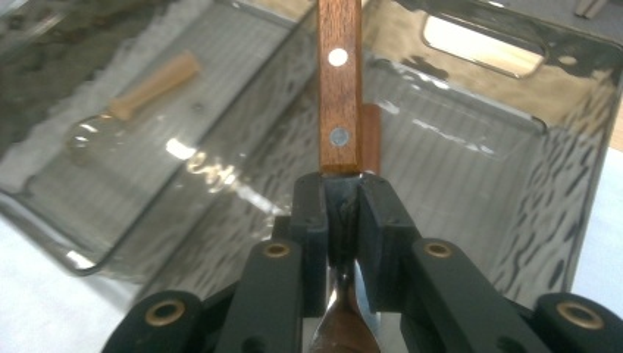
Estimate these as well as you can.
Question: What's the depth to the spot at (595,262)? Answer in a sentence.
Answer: The spot at (595,262) sits about 8.1 inches away.

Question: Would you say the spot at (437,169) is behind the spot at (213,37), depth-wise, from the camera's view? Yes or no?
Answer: No.

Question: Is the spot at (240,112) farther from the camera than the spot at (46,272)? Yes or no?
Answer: No.

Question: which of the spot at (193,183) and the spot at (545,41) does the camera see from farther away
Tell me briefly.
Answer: the spot at (545,41)

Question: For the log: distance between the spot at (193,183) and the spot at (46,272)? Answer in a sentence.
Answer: I'd say 5.5 inches.

